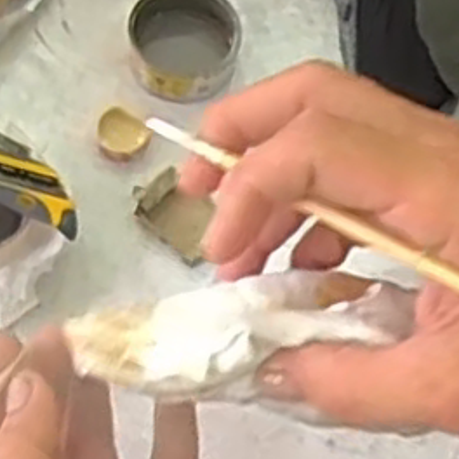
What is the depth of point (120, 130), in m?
0.787
